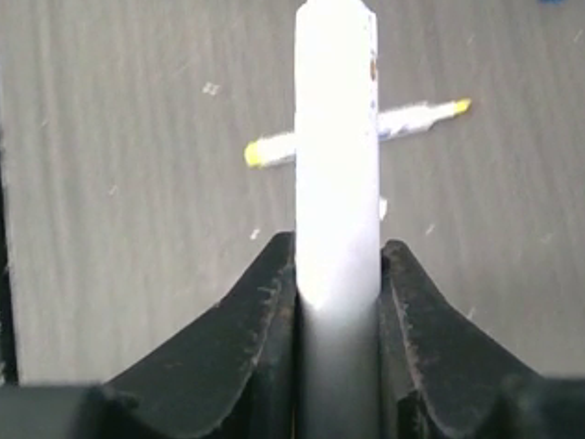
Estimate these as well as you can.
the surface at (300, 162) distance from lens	114 mm
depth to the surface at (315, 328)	113 mm
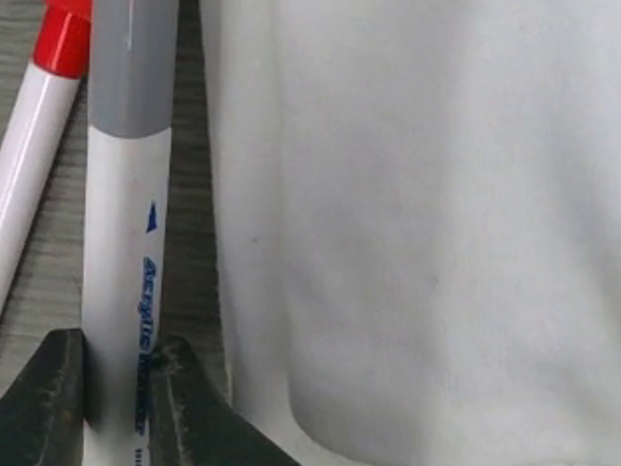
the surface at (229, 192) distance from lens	134 mm
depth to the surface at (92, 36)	120 mm
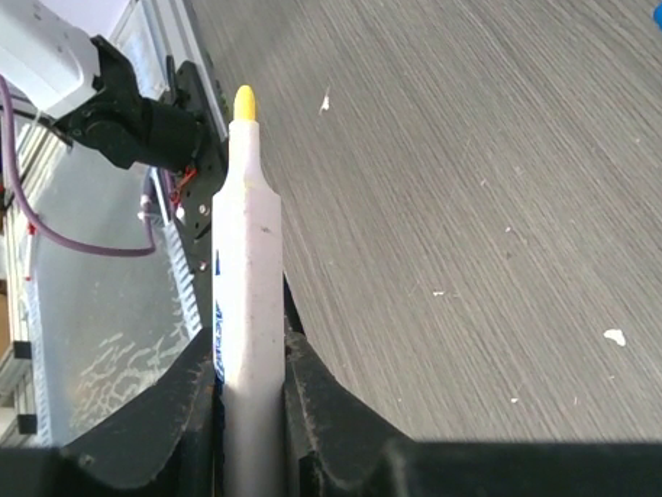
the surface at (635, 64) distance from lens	334 mm
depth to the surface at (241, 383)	103 mm
